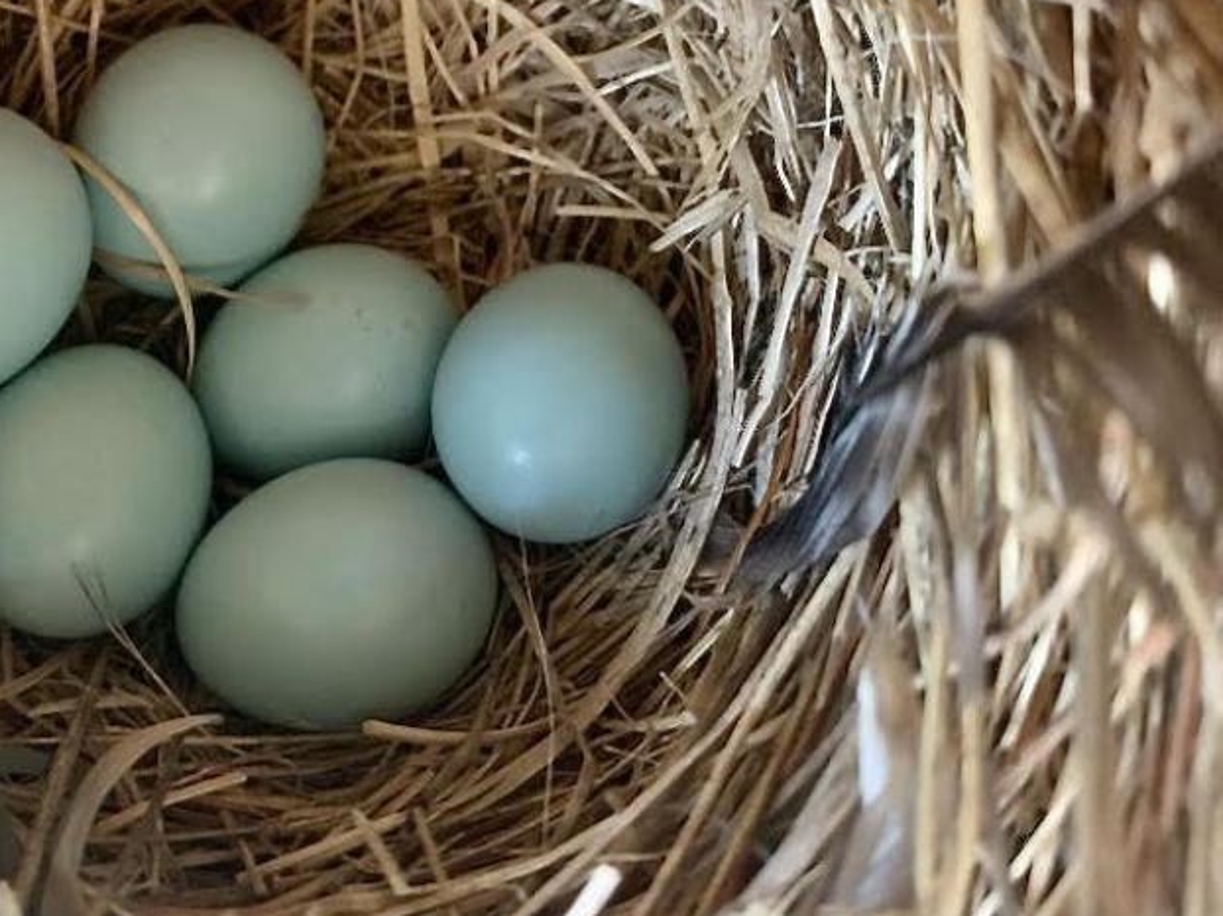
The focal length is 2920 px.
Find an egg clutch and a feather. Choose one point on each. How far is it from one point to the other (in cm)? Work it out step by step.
Egg clutch: at (260, 386), depth ~ 19.9 cm
Feather: at (858, 458), depth ~ 16.9 cm
Offset in the image plane ~ 3.6 cm
Depth offset = 19.9 - 16.9 = 3.0 cm
Total distance = sqrt(offset in the image plane**2 + depth offset**2) = sqrt(3.6**2 + 3.0**2) = 4.7 cm
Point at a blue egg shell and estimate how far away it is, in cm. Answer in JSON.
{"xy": [561, 403], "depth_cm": 18.8}
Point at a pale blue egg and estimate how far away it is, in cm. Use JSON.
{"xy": [337, 598], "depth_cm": 18.6}
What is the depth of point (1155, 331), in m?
0.147
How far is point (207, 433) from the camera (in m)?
0.200
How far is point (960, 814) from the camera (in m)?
0.152
